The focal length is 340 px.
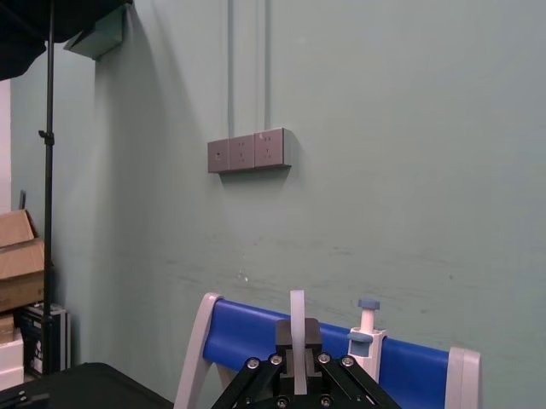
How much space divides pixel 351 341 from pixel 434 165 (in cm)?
45.3

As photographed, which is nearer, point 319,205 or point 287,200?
point 319,205

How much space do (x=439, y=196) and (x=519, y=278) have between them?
0.180 meters

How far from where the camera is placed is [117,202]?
4.387 feet

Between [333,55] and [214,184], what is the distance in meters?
0.473

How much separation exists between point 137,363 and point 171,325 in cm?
28.1

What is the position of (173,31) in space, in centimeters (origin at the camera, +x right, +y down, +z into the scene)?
(-34.4, -59.7, 111.6)

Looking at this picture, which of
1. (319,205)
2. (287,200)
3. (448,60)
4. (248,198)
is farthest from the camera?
(248,198)

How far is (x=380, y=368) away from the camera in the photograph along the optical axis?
283 millimetres

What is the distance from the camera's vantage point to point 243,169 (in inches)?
34.35

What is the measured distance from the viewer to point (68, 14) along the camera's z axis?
1083mm

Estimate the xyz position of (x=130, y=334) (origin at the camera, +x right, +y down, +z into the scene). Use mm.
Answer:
(-558, 476, 1272)

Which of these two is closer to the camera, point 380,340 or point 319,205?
point 380,340

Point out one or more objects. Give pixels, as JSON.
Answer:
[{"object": "stirring rod", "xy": [298, 327]}]

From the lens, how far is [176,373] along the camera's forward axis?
108.9cm

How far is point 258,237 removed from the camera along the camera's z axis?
34.48 inches

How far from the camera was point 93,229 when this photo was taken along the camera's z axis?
1.470 meters

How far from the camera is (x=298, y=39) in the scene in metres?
0.804
